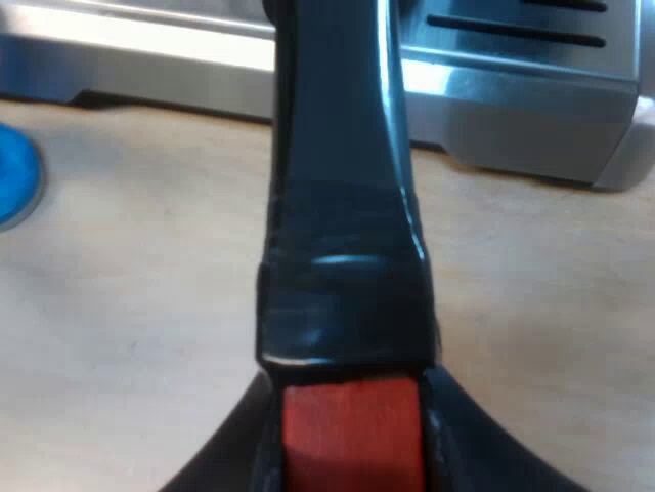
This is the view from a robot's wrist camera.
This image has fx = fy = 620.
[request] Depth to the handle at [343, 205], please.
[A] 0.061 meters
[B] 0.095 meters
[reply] [B] 0.095 meters
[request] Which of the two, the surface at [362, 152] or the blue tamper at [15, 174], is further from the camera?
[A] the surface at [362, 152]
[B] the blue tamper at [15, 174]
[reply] [B] the blue tamper at [15, 174]
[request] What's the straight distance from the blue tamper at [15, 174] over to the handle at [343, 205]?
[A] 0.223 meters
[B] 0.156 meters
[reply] [A] 0.223 meters
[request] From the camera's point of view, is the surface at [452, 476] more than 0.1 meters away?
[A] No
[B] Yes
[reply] [A] No
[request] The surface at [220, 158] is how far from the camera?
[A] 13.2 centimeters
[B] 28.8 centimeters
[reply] [B] 28.8 centimeters
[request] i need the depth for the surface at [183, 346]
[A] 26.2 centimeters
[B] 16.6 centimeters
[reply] [A] 26.2 centimeters
